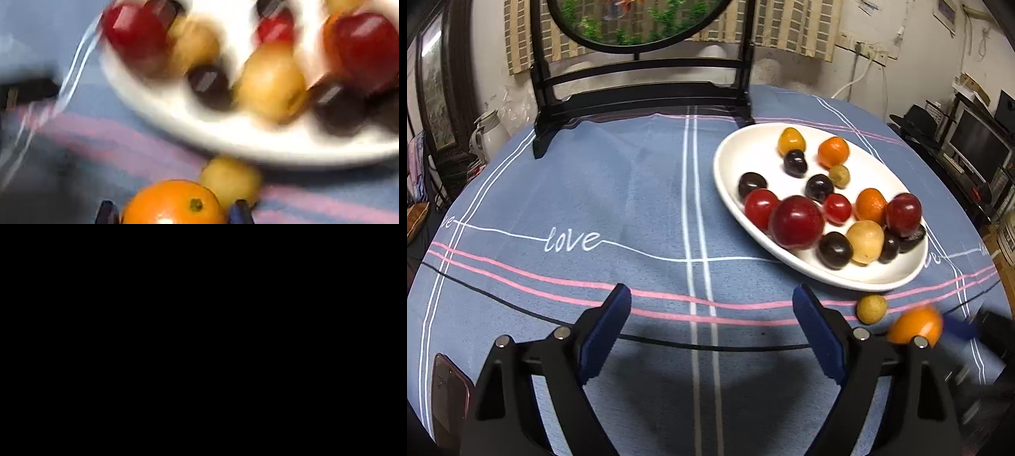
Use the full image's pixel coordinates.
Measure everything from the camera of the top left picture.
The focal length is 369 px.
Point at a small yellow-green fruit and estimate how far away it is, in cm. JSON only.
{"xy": [230, 179], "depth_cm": 15.6}
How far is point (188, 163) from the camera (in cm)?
19.0
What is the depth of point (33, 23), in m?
0.334
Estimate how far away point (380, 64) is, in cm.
14.3
